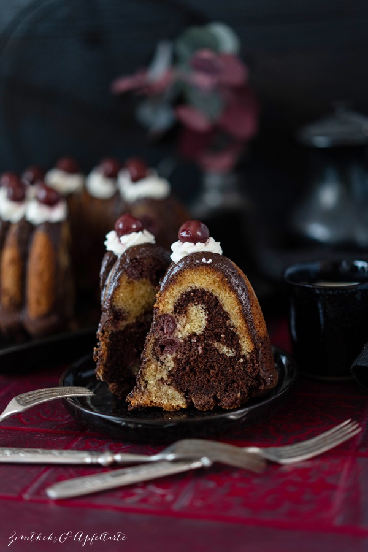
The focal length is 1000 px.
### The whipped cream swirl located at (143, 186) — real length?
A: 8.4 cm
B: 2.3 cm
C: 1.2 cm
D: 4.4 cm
D: 4.4 cm

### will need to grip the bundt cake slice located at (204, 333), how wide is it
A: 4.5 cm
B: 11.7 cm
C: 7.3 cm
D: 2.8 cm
C: 7.3 cm

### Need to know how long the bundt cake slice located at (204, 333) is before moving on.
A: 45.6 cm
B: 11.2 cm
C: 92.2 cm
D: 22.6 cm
B: 11.2 cm

